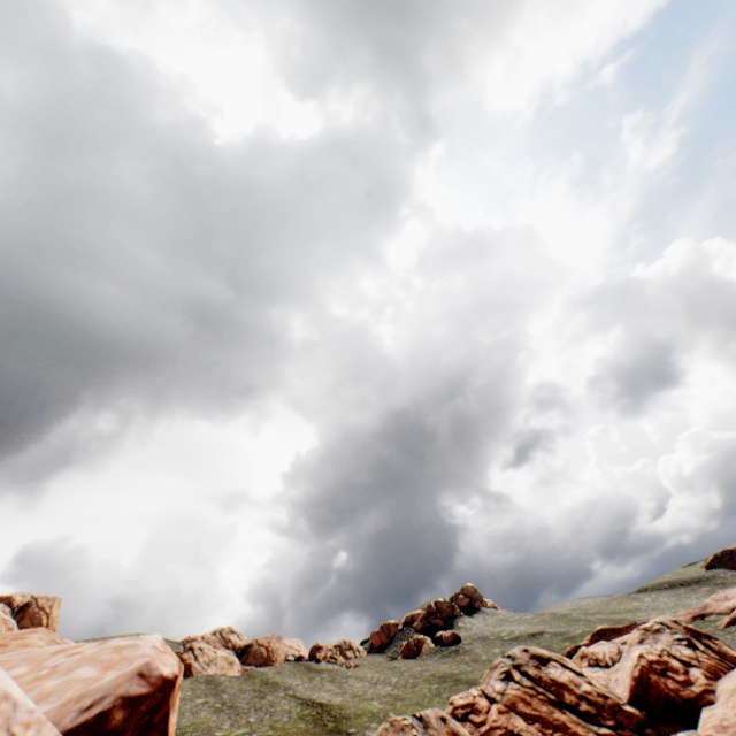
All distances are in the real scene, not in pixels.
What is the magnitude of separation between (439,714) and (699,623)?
48936mm

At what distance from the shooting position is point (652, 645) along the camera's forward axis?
36812 millimetres

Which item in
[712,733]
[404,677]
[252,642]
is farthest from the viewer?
[252,642]

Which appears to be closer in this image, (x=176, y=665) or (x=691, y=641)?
(x=176, y=665)

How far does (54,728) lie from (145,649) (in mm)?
5238

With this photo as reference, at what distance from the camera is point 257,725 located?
155ft

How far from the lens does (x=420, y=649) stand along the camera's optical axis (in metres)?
73.5

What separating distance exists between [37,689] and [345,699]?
5704cm

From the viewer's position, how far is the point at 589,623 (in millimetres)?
66938

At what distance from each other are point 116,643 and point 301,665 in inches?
3000

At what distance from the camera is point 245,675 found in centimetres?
6625

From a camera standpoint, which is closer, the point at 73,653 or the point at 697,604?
the point at 73,653

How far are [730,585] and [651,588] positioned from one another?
15.8 meters

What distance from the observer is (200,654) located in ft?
233

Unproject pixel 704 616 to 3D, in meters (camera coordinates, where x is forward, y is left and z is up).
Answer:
(54.97, -50.24, -37.19)

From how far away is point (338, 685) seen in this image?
2329 inches

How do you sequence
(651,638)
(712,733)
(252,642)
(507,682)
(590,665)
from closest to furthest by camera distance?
(712,733) < (507,682) < (651,638) < (590,665) < (252,642)

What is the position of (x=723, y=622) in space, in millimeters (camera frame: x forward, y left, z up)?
(49438, -47815, -34220)

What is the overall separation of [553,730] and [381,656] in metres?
56.7

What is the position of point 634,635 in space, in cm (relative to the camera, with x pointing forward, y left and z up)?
(3997, -2891, -2904)

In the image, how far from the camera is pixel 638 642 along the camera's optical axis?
38656 mm

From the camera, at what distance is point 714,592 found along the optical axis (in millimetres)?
65500

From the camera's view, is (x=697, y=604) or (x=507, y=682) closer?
(x=507, y=682)
